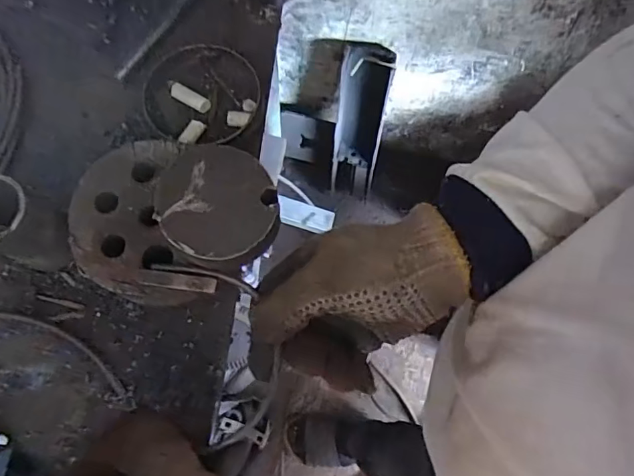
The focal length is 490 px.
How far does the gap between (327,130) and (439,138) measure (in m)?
0.289

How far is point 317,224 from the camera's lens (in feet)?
3.457

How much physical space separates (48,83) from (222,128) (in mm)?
147

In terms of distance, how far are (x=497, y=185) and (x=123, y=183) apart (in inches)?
9.36

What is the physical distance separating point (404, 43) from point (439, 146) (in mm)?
371

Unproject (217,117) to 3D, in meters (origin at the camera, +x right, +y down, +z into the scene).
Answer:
(-0.079, -0.095, 0.389)

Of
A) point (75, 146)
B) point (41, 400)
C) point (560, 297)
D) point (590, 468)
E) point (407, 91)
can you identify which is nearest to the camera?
point (590, 468)

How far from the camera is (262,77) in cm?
40.2

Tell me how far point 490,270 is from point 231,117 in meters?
0.224

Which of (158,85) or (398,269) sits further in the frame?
(158,85)

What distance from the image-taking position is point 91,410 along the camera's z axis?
327 mm

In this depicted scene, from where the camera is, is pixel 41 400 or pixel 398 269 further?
pixel 41 400

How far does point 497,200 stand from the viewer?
28.1cm

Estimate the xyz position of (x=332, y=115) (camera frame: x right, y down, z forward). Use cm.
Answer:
(3.7, -29.1, 116.2)

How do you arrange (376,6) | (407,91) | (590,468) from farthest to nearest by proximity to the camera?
(407,91)
(376,6)
(590,468)

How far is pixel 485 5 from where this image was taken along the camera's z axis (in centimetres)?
82.3

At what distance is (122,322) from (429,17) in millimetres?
766

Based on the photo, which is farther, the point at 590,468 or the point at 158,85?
the point at 158,85

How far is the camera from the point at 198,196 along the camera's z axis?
0.292m

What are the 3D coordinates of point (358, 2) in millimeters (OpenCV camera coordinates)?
(73, -409, 850)

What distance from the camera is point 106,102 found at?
38.9 centimetres

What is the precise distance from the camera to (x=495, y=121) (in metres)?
1.145

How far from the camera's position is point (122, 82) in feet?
1.271
